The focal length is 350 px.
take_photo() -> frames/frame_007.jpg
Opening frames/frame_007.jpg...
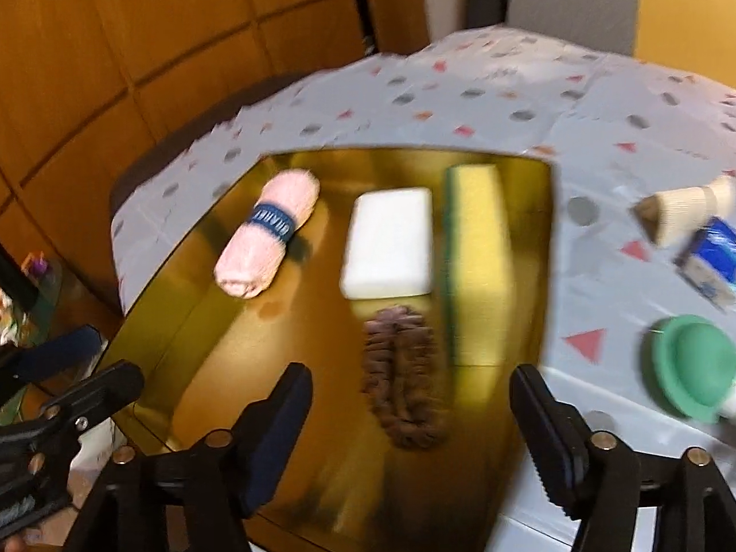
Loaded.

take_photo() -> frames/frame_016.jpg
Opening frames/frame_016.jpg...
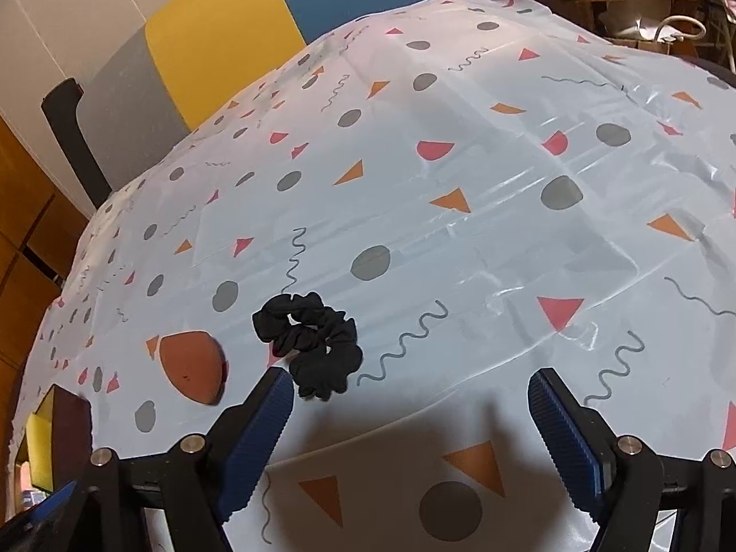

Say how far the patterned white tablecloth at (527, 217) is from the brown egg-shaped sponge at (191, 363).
0.246 m.
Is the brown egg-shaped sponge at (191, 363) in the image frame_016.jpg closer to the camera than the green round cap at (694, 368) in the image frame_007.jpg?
No.
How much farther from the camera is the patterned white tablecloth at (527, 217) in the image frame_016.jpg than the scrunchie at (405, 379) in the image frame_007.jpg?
0.044 m.
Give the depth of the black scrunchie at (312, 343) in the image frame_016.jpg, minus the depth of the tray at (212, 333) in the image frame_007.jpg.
-0.047 m.
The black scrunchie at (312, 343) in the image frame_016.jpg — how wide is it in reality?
0.065 m.
